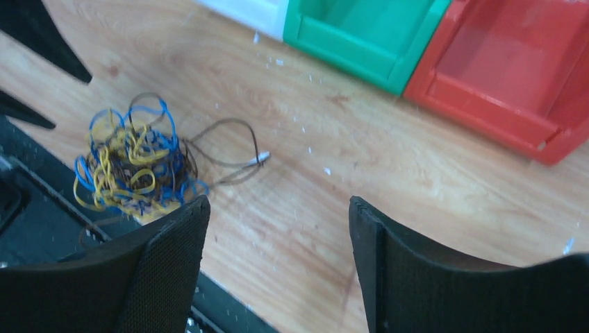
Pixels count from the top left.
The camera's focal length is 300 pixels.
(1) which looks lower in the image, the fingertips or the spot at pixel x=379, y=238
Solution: The spot at pixel x=379, y=238.
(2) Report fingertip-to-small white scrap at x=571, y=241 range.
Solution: 23.4 cm.
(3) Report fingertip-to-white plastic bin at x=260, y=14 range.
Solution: 20.9 cm.
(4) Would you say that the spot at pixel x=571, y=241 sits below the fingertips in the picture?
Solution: Yes.
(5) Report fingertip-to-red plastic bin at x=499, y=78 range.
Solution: 24.0 cm.
